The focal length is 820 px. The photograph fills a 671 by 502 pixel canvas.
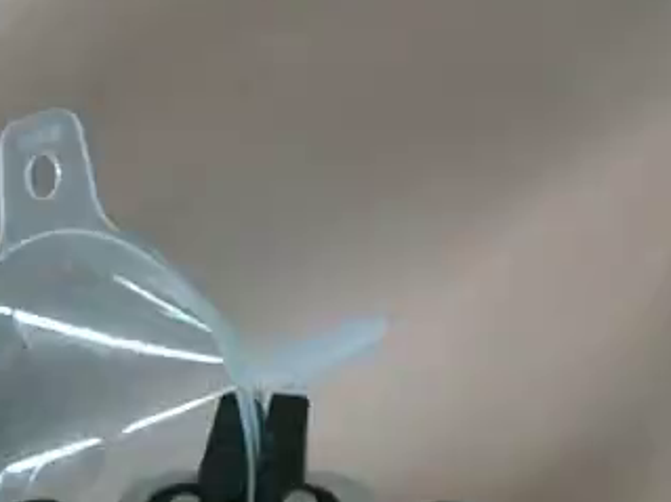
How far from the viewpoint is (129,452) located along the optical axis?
0.231 meters

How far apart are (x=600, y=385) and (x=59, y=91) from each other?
403 mm

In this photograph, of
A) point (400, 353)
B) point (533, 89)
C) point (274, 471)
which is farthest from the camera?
point (400, 353)

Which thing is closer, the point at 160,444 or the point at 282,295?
the point at 160,444

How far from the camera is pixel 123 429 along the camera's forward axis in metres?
0.229

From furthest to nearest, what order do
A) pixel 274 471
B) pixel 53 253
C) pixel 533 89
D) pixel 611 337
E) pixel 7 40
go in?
1. pixel 611 337
2. pixel 533 89
3. pixel 7 40
4. pixel 53 253
5. pixel 274 471

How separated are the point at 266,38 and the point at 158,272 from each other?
0.210 meters

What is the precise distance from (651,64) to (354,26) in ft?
0.593

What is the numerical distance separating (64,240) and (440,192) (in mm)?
294

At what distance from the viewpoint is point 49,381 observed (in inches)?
8.45

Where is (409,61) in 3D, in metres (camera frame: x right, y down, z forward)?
(0.038, -0.100, 0.424)

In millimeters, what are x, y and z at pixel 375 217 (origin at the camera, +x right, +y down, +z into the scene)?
(22, -20, 463)

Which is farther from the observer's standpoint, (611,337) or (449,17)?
(611,337)

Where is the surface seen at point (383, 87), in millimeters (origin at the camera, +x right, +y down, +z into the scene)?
(25, -87, 427)

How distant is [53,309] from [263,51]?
0.742 ft

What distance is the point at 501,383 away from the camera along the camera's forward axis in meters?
0.547

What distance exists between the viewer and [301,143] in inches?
16.92

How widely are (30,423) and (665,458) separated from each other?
53.5cm

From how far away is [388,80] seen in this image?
42.6 centimetres

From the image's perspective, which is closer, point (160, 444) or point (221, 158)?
point (160, 444)

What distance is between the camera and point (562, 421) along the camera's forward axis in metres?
0.579

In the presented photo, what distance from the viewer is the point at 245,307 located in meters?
0.468

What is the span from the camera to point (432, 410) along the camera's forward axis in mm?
541
